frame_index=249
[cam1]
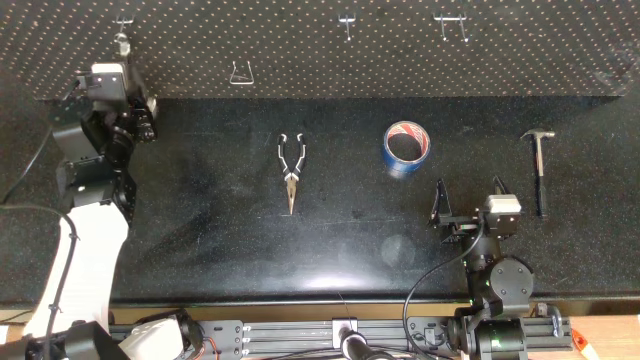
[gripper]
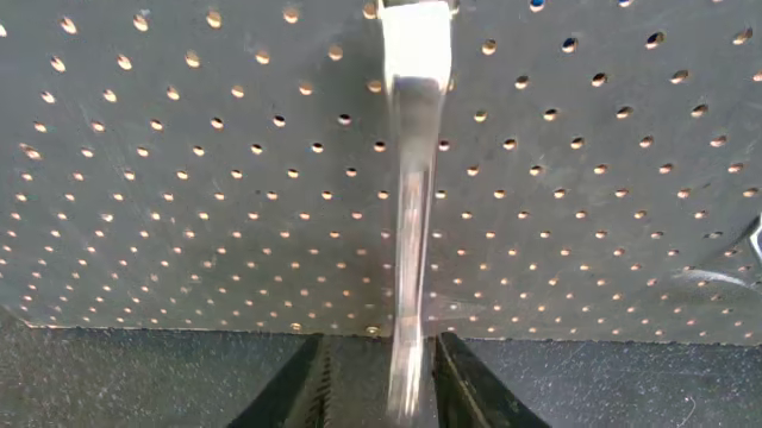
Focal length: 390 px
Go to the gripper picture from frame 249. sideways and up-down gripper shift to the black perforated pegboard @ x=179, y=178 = left: 0.097 m; up: 0.009 m
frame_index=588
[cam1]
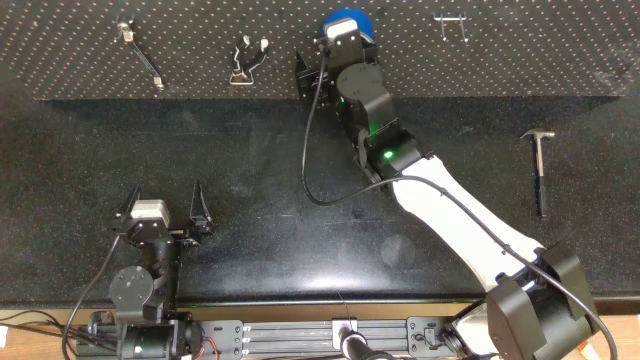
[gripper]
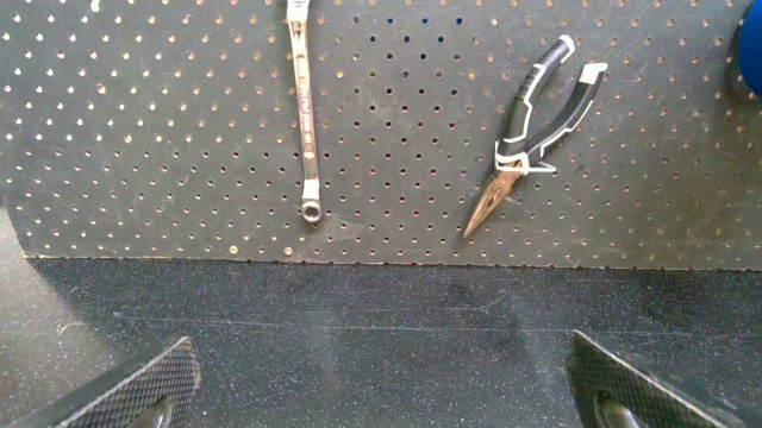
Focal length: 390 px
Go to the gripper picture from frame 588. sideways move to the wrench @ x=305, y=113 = left: 0.069 m
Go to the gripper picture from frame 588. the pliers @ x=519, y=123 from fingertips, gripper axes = right: 0.099 m; up: 0.005 m; forward: 0.236 m
